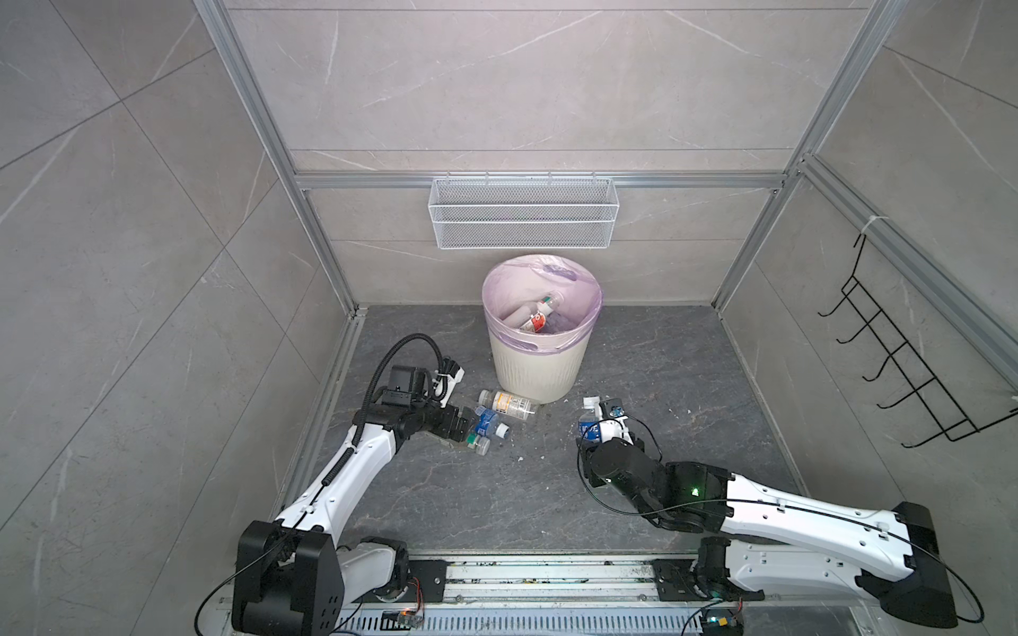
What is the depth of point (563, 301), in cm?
98.1
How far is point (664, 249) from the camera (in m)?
1.113
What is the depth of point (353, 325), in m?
1.210
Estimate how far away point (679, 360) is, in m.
1.100
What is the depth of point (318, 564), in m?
0.394
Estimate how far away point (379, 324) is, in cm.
118.3
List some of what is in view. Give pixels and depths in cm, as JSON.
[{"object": "aluminium mounting rail", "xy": [606, 579], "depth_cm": 76.5}]
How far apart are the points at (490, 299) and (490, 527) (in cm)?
50.0
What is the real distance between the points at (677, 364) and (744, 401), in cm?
18.7
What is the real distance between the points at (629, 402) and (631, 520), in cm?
29.2
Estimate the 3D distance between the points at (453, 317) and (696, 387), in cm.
72.6
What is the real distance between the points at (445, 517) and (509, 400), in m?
0.293
